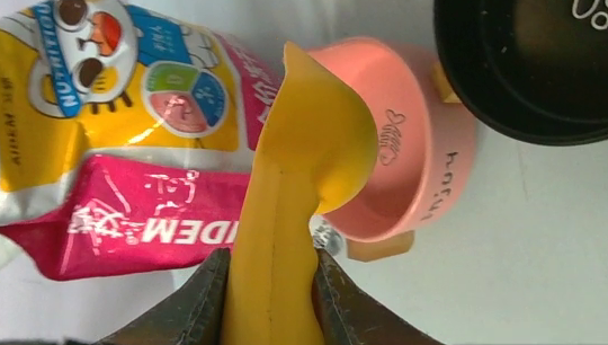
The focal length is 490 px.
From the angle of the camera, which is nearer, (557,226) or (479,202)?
(557,226)

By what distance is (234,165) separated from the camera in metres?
0.347

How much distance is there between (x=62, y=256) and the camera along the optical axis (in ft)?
1.105

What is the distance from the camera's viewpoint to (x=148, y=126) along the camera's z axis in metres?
0.328

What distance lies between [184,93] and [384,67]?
13.7cm

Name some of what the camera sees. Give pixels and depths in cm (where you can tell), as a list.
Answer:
- yellow scoop (276, 258): 11.6 cm
- pink bowl (422, 157)
- bag (118, 146): 33.0 cm

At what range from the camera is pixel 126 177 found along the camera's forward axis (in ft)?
1.097

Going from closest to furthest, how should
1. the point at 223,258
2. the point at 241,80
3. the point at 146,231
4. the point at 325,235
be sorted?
the point at 223,258 < the point at 146,231 < the point at 241,80 < the point at 325,235

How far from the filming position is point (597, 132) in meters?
0.191

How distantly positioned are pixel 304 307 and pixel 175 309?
0.096 feet

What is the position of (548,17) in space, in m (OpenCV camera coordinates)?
(0.112, -0.071, 0.233)

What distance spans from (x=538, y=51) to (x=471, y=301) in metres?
0.158

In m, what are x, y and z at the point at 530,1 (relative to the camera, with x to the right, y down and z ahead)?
(0.106, -0.080, 0.239)

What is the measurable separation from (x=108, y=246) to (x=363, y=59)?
0.729 feet

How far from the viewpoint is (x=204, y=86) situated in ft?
1.145

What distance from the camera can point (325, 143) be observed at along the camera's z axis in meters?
0.174

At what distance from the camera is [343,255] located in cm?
41.9

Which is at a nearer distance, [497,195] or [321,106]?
[321,106]
